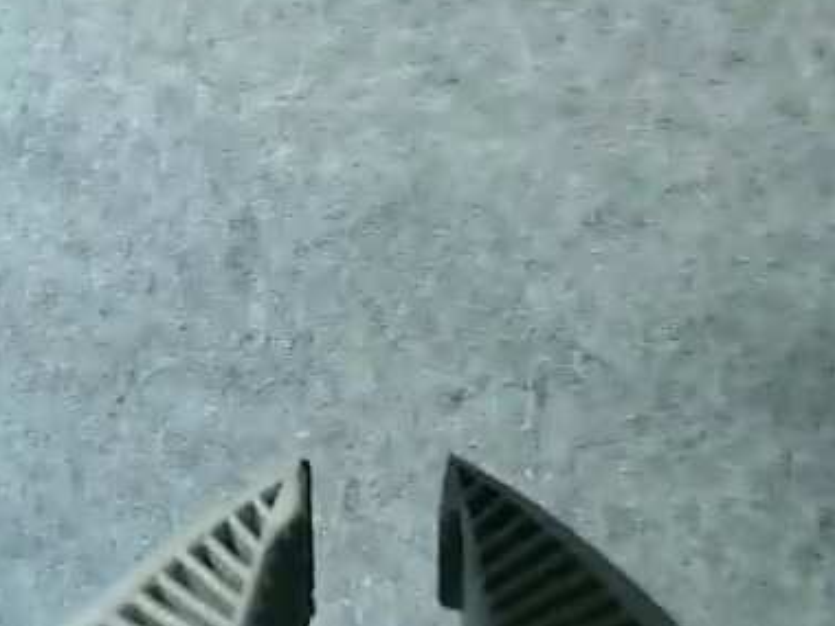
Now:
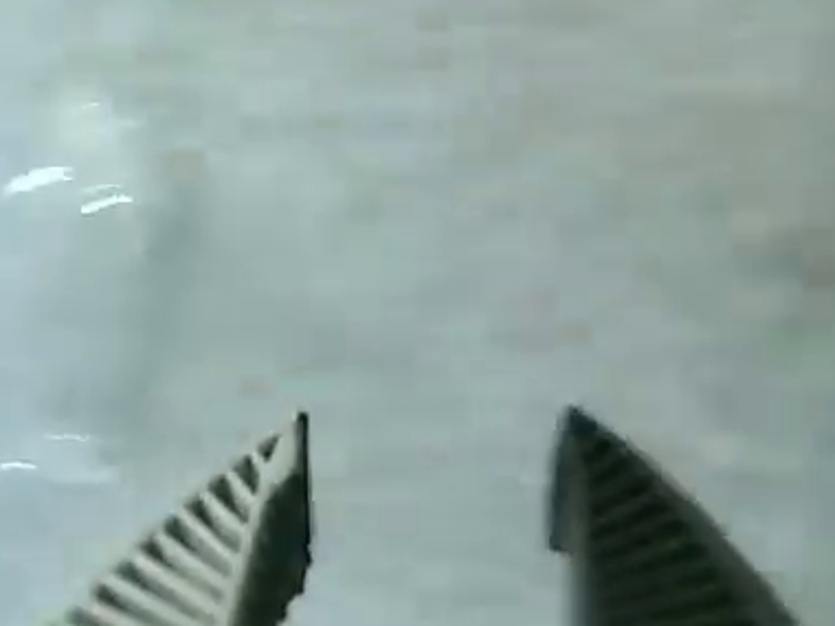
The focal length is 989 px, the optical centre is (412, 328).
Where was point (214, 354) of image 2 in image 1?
[408, 287]
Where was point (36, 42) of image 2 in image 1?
out of view
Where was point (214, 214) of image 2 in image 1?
[436, 126]
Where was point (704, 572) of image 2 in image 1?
on the gripper
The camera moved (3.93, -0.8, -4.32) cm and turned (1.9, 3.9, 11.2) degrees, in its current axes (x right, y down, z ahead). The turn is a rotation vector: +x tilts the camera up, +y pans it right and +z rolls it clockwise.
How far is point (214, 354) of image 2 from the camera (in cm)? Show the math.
Match in image 1: (408, 287)
Lens distortion: small
Corrected for the turn = (408, 287) rotated by (-1.9, -3.9, -11.2) degrees = (336, 328)
Disparity in x = 336 - 214 = 122 px
Pixels from centre = 336 - 412 = -76 px
Depth = (focal length * move right - pixels from centre * move ahead) / disparity = (989 * 3.93 - (-76) * (-4.32)) / 122 = (3886.77 - 328.32) / 122 = 3558.45 / 122 = 29.2 cm
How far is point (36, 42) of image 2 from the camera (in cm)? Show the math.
Match in image 1: out of view, so can't triangulate
Depth ~ 32.7 cm
